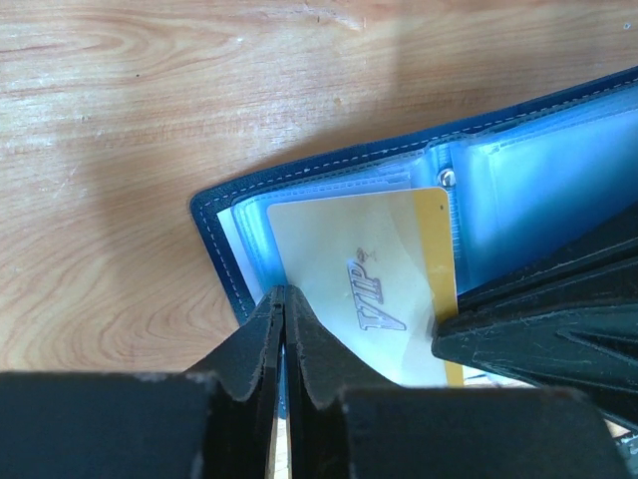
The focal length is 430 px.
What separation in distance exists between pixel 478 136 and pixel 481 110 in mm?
45

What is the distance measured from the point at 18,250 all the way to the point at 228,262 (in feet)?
0.202

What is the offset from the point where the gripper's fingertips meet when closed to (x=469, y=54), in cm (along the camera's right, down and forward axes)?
(6.3, -8.1, 0.1)

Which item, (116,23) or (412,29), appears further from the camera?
(412,29)

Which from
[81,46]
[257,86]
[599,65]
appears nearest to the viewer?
[81,46]

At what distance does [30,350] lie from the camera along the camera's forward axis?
0.129 m

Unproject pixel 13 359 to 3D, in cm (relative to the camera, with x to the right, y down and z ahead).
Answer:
(-9.7, 3.8, 12.8)

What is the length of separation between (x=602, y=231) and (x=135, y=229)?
5.19 inches

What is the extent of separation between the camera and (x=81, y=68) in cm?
10.8

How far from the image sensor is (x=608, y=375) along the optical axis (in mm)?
123

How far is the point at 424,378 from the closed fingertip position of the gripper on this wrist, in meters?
0.056

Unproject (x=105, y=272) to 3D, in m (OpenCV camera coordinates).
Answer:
(-0.067, 0.010, 0.129)

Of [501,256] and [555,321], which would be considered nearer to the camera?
[555,321]

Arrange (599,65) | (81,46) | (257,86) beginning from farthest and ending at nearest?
1. (599,65)
2. (257,86)
3. (81,46)

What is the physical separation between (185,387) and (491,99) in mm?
159

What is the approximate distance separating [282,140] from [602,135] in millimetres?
88

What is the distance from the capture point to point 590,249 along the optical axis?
117mm

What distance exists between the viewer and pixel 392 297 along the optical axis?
136 mm

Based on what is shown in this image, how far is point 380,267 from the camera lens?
131mm

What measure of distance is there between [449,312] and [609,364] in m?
0.042

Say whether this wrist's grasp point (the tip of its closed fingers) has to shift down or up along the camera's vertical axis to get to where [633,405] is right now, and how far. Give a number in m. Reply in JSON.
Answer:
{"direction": "down", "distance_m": 0.027}

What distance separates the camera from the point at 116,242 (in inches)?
5.02

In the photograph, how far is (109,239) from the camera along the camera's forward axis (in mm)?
126

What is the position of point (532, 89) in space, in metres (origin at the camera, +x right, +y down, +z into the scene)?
(0.079, -0.056, 0.165)

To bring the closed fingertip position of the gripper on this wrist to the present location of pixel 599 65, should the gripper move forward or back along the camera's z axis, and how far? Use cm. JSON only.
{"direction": "forward", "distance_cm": 2.4}

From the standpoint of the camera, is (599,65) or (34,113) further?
(599,65)

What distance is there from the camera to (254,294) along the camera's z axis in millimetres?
145
